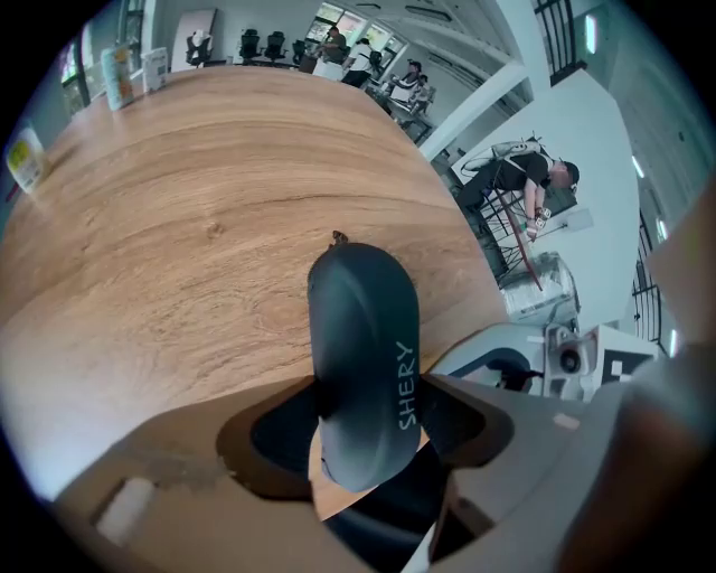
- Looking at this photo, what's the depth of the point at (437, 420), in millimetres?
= 64
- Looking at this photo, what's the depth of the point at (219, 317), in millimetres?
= 101
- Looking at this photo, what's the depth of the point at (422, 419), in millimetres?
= 75
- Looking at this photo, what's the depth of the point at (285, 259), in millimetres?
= 137
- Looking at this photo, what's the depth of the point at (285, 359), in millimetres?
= 115
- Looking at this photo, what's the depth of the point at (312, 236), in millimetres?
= 154
